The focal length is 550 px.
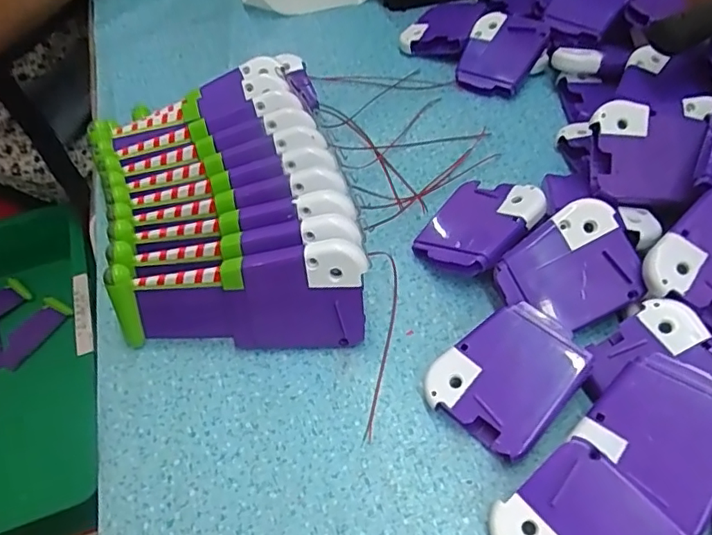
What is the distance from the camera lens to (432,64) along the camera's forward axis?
0.407 meters

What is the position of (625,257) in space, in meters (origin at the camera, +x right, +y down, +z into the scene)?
(0.125, -0.005, 0.256)

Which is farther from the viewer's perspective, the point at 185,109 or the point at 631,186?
the point at 185,109

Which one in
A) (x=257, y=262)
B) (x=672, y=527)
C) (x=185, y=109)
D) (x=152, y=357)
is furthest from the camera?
(x=185, y=109)

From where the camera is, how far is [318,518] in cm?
22.3

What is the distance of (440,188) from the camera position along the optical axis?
326 millimetres

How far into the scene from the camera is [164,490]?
0.763 ft

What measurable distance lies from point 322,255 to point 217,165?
0.309ft

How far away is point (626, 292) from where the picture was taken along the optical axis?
0.837 feet

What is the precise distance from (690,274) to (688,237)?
1.7 cm

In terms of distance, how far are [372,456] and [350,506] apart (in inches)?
0.87

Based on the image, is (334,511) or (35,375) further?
(35,375)

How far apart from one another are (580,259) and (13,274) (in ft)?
2.315

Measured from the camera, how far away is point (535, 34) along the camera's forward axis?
37.5cm

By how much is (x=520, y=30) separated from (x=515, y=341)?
9.48 inches

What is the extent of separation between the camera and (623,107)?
0.287 metres

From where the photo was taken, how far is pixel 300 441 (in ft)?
0.793

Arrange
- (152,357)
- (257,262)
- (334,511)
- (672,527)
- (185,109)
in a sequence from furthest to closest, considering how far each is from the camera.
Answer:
(185,109) > (152,357) > (257,262) > (334,511) > (672,527)

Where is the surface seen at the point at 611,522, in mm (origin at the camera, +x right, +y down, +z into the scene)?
(91, 91, 198)

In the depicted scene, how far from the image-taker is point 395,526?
21.9cm

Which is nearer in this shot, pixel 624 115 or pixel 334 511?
pixel 334 511

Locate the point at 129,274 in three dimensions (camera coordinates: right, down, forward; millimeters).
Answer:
(-105, 3, 258)
